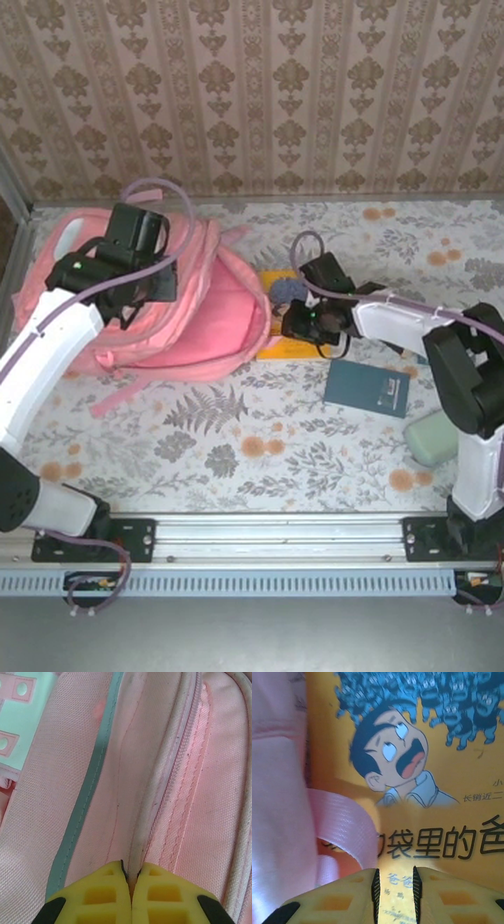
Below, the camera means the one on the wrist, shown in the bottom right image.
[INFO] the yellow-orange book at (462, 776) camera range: 87 millimetres
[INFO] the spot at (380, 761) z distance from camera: 108 millimetres
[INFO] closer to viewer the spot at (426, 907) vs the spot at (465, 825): the spot at (426, 907)
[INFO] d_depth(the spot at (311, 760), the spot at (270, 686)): 38 millimetres
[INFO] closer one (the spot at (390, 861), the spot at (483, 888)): the spot at (483, 888)
